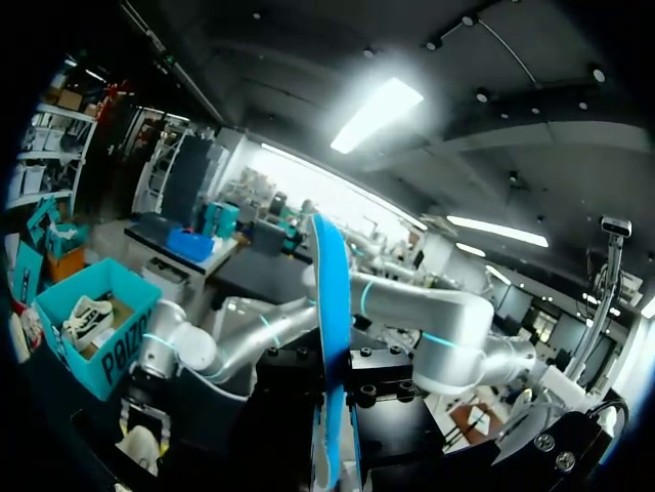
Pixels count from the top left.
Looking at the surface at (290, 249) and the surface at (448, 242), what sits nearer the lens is the surface at (290, 249).
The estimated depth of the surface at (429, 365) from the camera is 0.30 meters.
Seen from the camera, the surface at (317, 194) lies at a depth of 5.01 meters.
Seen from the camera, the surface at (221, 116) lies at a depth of 3.85 meters.
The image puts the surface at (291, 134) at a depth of 4.69 meters.
